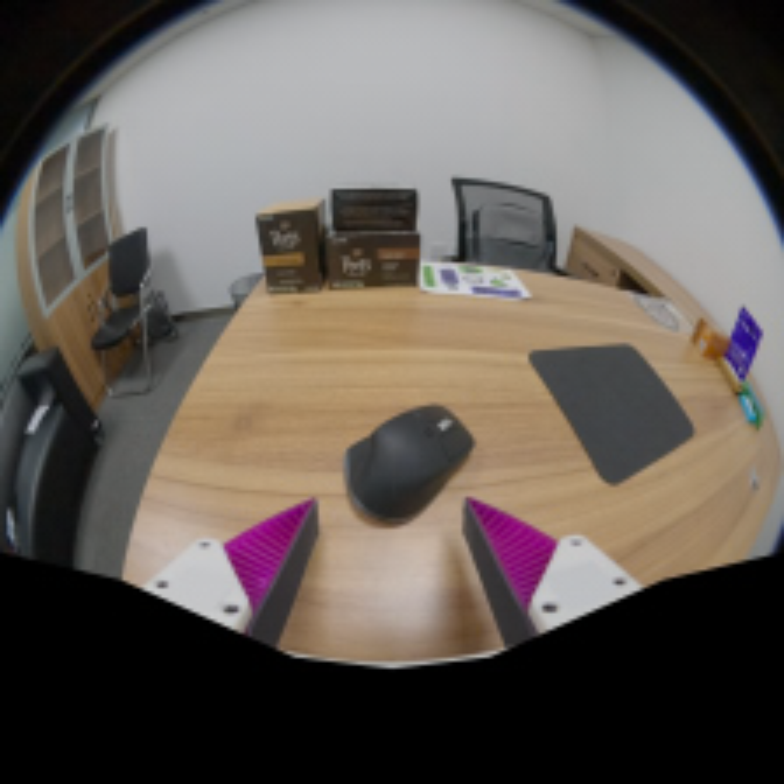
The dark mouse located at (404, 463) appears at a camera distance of 21 centimeters.
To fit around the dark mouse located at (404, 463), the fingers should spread 6 centimeters.
